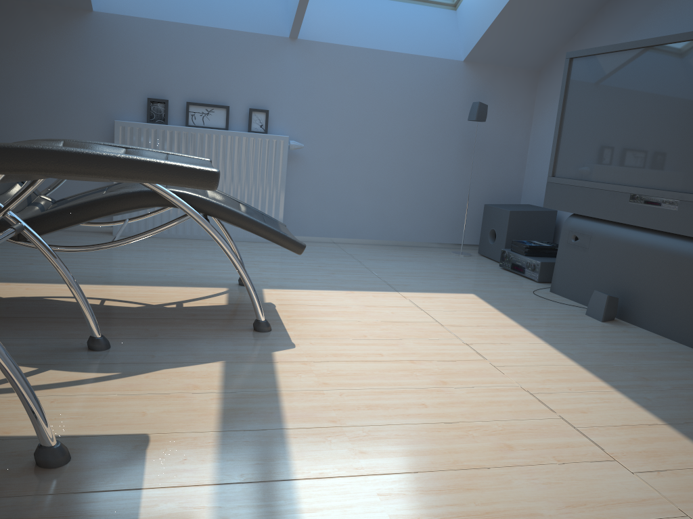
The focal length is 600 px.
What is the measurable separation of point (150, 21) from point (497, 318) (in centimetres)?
307

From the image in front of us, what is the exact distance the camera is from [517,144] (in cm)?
500

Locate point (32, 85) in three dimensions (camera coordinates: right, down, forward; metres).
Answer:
(-2.11, -1.17, 4.02)

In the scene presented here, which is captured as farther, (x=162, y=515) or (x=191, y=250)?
(x=191, y=250)

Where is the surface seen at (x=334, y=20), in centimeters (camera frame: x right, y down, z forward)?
(-9, -181, 453)

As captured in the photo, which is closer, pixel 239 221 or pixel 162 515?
pixel 162 515

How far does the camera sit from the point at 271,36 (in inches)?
171

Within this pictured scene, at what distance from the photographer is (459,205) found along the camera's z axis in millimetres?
4979

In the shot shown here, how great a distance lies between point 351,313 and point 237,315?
0.54 m

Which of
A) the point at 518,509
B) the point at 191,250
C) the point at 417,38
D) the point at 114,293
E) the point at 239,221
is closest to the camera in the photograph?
the point at 518,509

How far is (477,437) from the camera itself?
169 centimetres

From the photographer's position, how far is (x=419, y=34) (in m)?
4.71

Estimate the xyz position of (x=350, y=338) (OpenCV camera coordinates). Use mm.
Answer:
(15, 325, 2450)

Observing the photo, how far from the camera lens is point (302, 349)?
2273mm

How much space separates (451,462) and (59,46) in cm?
383

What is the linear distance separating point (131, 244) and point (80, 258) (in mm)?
560

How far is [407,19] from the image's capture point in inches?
186

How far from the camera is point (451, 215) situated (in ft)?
16.3

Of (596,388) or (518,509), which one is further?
(596,388)

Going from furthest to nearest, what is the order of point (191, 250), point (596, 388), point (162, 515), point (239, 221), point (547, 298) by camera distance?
point (191, 250) > point (547, 298) > point (239, 221) > point (596, 388) > point (162, 515)

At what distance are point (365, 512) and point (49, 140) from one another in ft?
4.69

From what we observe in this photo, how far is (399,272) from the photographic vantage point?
3.88 m

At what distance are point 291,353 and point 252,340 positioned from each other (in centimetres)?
19
